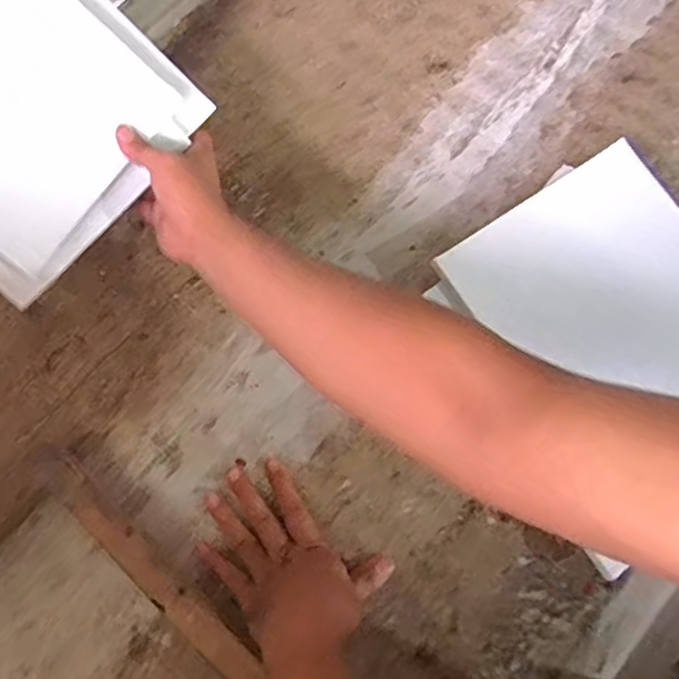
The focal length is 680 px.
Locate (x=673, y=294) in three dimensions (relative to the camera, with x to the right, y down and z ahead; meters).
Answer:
(0.286, -0.045, 0.655)

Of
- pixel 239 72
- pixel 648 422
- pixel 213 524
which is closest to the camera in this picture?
pixel 648 422

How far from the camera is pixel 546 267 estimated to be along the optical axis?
25.72 inches

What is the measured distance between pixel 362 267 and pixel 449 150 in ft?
0.52

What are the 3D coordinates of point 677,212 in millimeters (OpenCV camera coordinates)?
(299, -120, 666)

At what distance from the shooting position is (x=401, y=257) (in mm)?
677

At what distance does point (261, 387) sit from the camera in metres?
0.64

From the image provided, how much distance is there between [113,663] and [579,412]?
1.408ft

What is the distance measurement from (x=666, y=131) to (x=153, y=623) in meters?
0.68

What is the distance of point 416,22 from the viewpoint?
2.420 feet

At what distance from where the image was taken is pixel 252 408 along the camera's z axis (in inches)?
25.12

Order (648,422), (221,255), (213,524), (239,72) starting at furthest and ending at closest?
(239,72), (213,524), (221,255), (648,422)

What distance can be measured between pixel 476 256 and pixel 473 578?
27.6 cm

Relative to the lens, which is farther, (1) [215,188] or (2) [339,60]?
(2) [339,60]

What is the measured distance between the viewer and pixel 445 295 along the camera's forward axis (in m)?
0.64

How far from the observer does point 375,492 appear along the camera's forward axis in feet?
2.08

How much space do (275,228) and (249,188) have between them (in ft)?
0.17

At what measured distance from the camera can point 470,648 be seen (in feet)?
2.01

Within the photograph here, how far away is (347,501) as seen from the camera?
62.5cm

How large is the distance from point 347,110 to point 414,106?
0.234 ft

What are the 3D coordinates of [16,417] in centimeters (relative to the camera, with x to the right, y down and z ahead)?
(-30.1, 7.3, 60.5)

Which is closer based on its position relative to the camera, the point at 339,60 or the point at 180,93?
the point at 180,93

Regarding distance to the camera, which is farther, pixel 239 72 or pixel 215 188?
pixel 239 72
